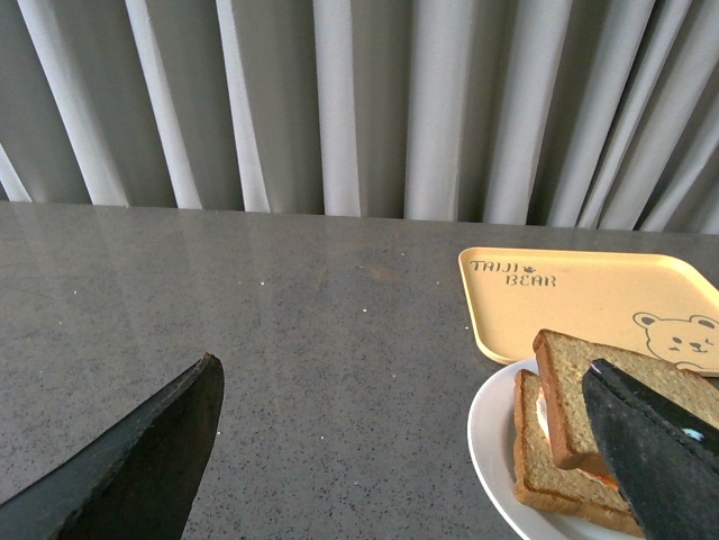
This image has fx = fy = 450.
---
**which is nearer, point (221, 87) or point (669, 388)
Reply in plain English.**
Point (669, 388) is closer to the camera.

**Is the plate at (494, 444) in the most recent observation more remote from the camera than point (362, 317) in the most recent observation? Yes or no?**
No

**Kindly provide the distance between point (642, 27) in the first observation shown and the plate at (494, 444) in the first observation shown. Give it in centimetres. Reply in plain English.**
approx 51.3 centimeters

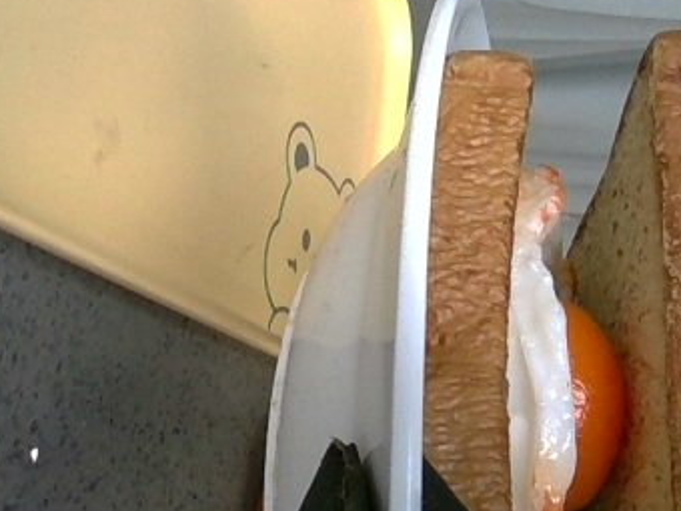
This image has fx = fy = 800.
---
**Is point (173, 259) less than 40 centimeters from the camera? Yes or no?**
Yes

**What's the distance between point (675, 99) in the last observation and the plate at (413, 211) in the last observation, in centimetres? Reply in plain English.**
The distance is about 7.8 centimeters.

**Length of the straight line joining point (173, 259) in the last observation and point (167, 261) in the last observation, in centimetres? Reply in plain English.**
Roughly 0.3 centimeters.

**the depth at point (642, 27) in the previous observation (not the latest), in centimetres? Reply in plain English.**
Roughly 52.2 centimeters from the viewpoint.

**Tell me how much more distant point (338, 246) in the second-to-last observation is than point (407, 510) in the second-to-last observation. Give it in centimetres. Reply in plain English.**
by 33.8 centimeters

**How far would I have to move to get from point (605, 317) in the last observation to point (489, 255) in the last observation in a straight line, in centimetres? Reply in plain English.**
Looks like 4.7 centimeters.

